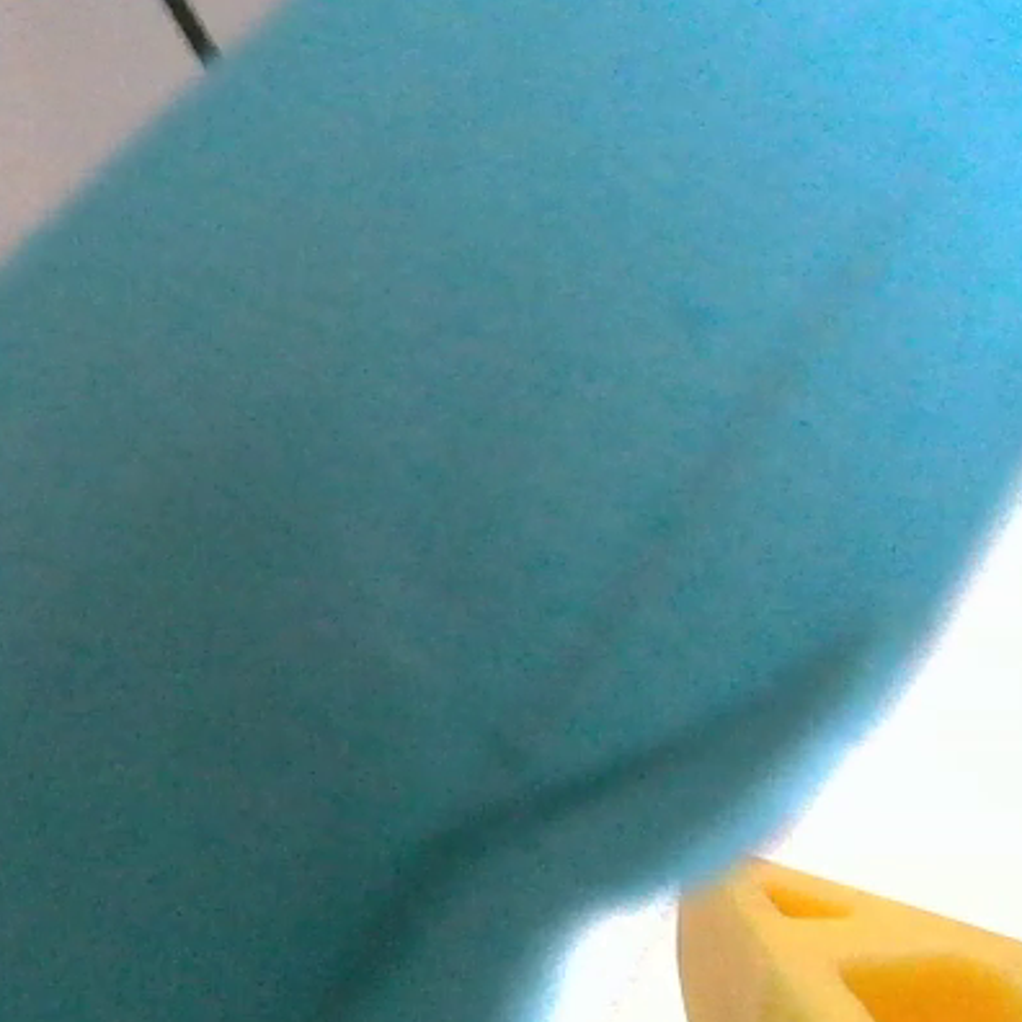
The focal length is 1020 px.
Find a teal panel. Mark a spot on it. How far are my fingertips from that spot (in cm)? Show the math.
Where the fingertips would meet: pixel (451, 901), depth ≈ 9.4 cm
Teal panel: pixel (393, 548), depth ≈ 13.9 cm
Ahead = object depth − fingertip depth = 13.9 − 9.4 = 4.5 cm
Right of the fingertips ≈ -0.7 cm
Down from the fingertips ≈ -3.2 cm
Total distance = √(ahead² + right² + down²) = √(4.5² + (-0.7)² + (-3.2)²) = 5.6 cm
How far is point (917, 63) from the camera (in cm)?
18.6
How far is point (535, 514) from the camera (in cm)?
14.5
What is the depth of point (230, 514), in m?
0.136
